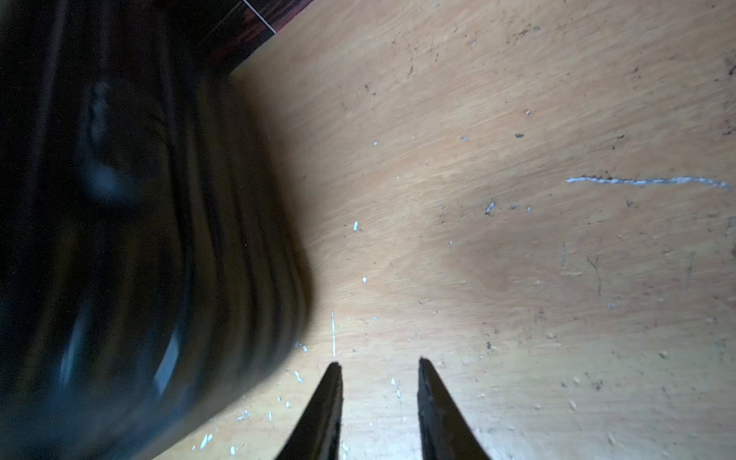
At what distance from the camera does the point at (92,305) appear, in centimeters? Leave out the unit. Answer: 12
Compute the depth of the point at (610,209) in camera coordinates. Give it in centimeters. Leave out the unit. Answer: 15
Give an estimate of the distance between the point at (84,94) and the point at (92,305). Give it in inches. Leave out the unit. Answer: 5
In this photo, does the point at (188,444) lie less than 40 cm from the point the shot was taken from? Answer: yes
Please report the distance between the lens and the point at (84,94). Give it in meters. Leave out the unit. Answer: 0.16
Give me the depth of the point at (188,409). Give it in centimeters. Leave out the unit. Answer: 16
